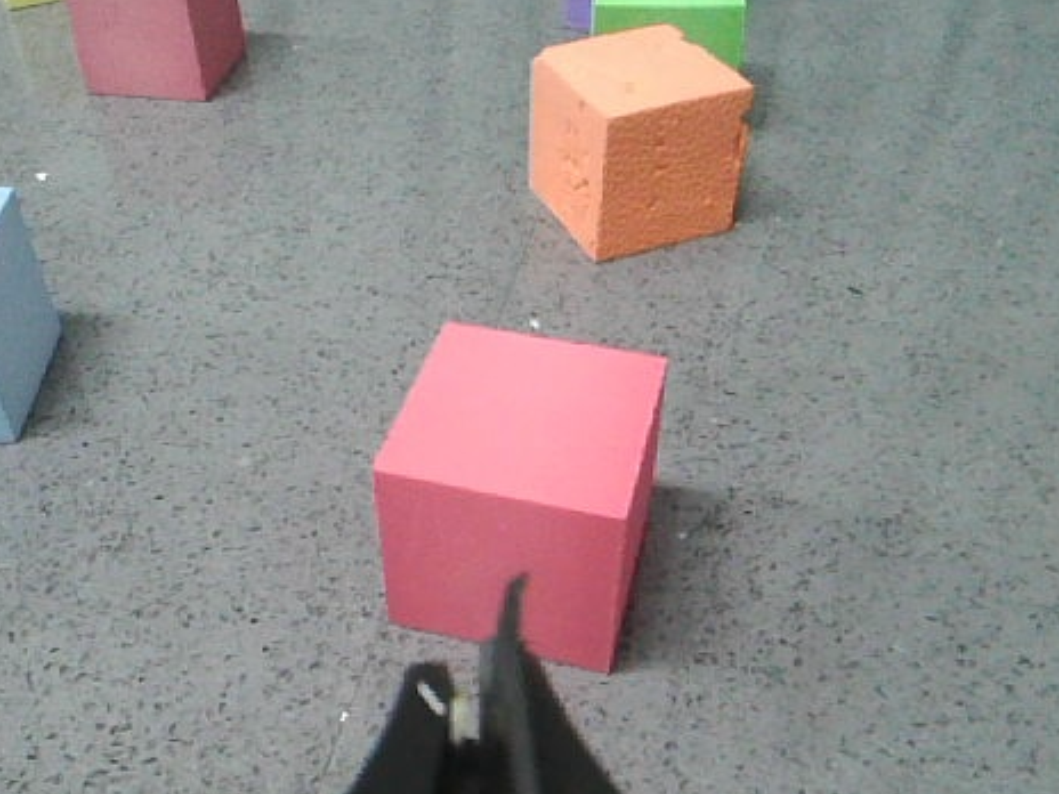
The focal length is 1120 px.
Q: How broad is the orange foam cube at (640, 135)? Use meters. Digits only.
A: 0.085
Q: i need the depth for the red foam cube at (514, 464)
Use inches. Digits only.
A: 10.5
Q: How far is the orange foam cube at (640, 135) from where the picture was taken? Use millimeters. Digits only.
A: 399
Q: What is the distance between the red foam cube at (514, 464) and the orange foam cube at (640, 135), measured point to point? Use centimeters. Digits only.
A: 18.2
